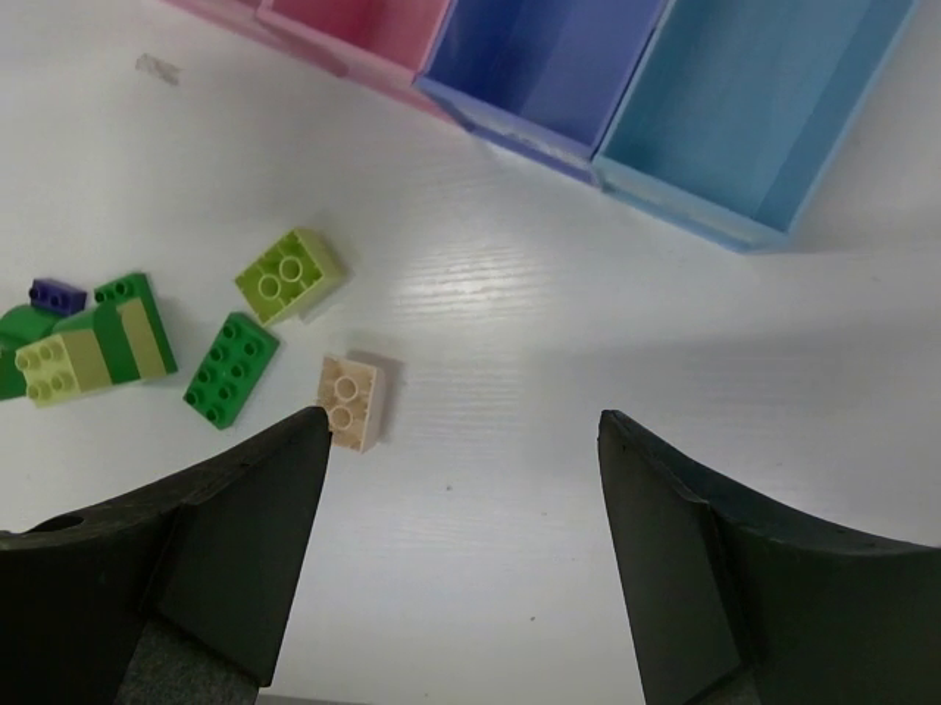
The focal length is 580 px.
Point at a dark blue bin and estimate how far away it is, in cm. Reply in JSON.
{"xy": [534, 74], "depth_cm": 27.6}
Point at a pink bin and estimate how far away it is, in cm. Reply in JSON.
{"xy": [380, 40], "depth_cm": 29.2}
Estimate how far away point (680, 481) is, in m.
0.10
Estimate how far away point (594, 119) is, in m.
0.27
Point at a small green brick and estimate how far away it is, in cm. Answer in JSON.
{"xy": [237, 360], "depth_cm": 32.6}
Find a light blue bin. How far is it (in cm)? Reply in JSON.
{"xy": [746, 94], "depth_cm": 25.6}
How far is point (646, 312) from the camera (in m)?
0.28
